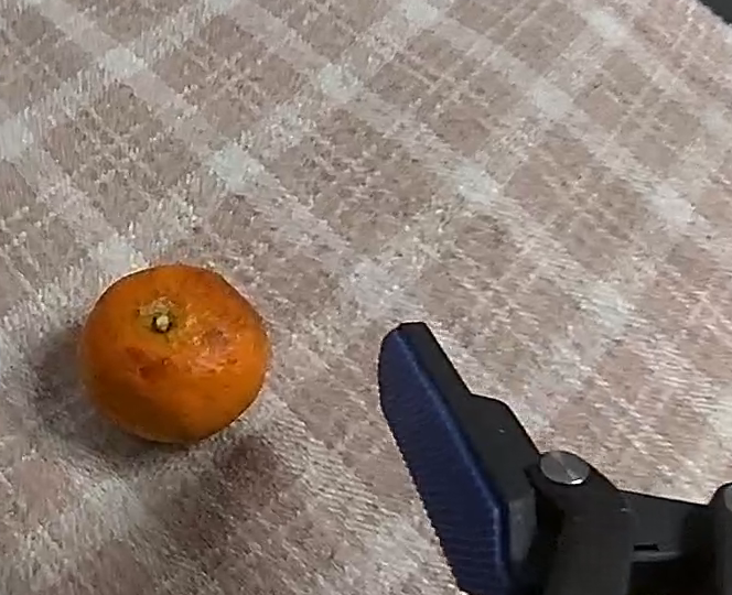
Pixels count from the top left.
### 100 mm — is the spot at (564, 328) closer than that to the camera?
Nope.

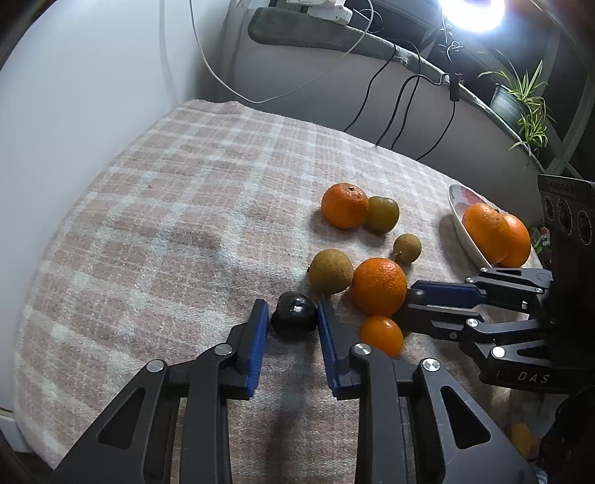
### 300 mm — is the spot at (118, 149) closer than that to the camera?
Yep.

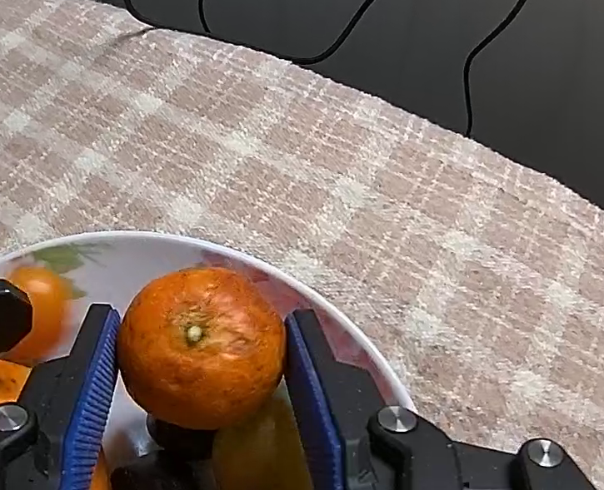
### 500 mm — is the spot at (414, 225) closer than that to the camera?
Yep.

